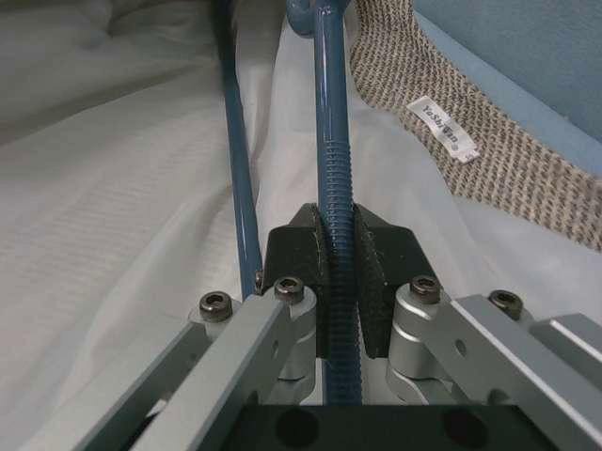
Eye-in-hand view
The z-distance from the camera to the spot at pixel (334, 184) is 162 millimeters.
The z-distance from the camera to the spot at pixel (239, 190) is 197 millimeters.
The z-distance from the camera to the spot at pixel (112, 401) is 71 millimeters.
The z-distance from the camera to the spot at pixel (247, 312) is 93 millimeters.
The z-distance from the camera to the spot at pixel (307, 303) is 107 millimeters.
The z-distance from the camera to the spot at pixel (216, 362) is 76 millimeters.
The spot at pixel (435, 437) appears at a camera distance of 62 millimeters.
